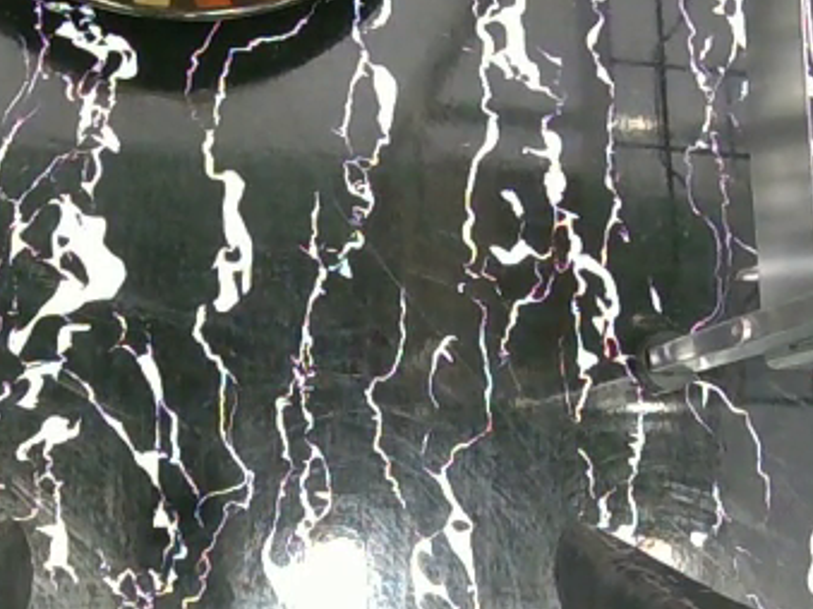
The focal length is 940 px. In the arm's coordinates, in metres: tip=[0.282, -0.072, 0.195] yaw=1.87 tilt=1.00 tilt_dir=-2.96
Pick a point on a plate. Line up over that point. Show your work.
Plate: pixel (209, 1)
Spot straight below the gripper: (211, 549)
Offset right in the image: about -0.008 m
Offset up in the image: about 0.188 m
Image right, in the arm's axes = (cos(yaw), sin(yaw)) = (cos(1.87), sin(1.87)) = (-0.295, 0.956)
Image up, in the arm's axes = (-sin(yaw), cos(yaw)) = (-0.956, -0.295)
Move = offset right * image right + offset up * image up = -0.008 * (-0.295, 0.956) + 0.188 * (-0.956, -0.295) = (-0.177, -0.063) m
New position = tip + move = (0.282, -0.072) + (-0.177, -0.063) = (0.105, -0.135) m
Distance to move = sqrt((-0.177)^2 + (-0.063)^2) = 0.188 m
Already lined up (within 0.02 m)? 0.188 >= 0.02, so no
